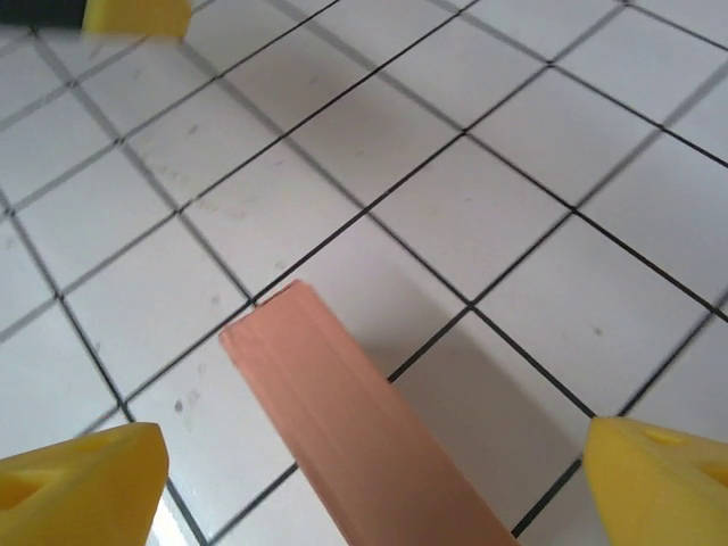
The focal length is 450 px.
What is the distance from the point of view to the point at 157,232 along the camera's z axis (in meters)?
0.328

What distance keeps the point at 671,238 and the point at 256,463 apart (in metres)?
0.290

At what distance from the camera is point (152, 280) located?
1.020ft

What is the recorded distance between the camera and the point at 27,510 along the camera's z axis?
2.38 inches

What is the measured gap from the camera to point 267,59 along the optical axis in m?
0.399

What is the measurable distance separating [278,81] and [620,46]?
0.284 meters

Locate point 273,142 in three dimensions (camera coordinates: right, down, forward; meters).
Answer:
(-0.072, -0.107, 0.357)

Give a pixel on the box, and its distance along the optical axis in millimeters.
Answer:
(341, 421), 160 millimeters

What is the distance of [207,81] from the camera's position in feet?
1.294

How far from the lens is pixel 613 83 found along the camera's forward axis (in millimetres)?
345

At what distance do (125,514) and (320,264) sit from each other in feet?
0.752

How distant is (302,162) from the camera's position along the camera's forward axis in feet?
1.127

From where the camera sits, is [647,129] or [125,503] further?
[647,129]

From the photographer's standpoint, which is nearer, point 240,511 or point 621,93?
point 240,511

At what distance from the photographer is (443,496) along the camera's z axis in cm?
14.6

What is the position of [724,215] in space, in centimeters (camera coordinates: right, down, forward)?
(23.3, -4.0, 28.8)

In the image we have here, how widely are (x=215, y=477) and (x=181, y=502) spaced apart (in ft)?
0.072

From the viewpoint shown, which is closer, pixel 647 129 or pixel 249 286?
pixel 249 286
